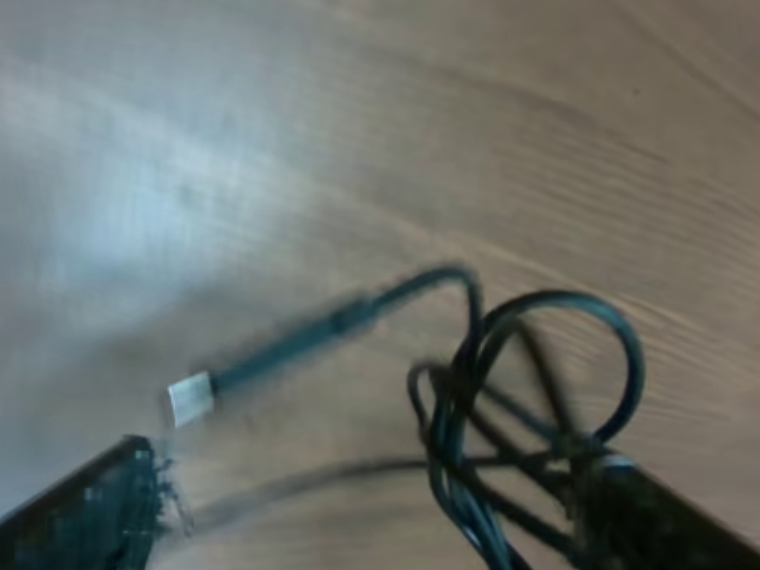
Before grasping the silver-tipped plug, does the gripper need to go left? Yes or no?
yes
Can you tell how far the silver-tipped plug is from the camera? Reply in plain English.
I'd say 309 millimeters.
